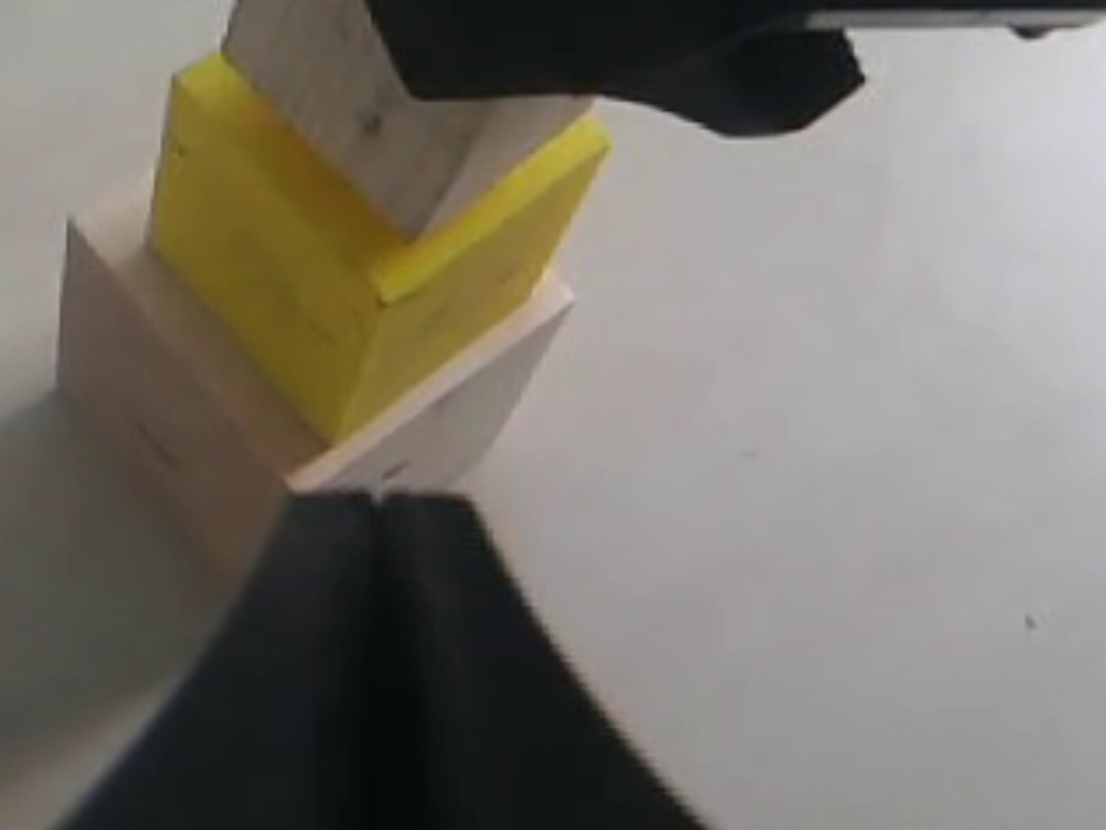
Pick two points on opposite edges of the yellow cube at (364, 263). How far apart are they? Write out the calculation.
Real span ≈ 7.9 cm
Edges: (152, 227), (531, 292)
Apparent span = √((531 - 152)² + (292 - 227)²) = 385 px
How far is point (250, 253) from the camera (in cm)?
32.8
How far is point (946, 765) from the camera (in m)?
0.413
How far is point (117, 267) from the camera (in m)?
0.359
